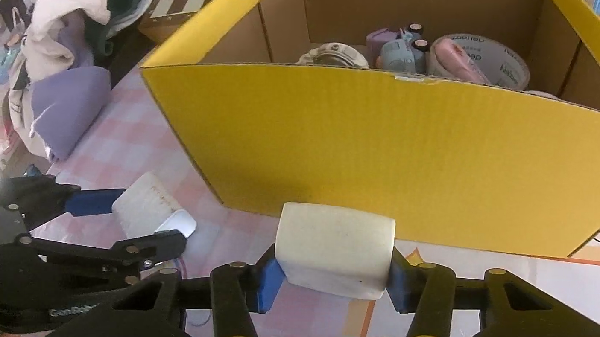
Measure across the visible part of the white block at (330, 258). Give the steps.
Real size ~ 3.6 cm
Endpoints: (324, 292), (341, 207)
Size in the image = sqrt((341 - 324)**2 + (292 - 207)**2) = 87 px
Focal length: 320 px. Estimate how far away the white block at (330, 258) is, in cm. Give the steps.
Depth = focal length * real size / size in the image = 320 * 3.6 / 87 = 13.2 cm
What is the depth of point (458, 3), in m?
0.24
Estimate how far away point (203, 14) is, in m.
0.15
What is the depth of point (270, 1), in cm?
21.5
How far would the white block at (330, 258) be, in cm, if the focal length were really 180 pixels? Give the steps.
Depth = focal length * real size / size in the image = 180 * 3.6 / 87 = 7.4 cm
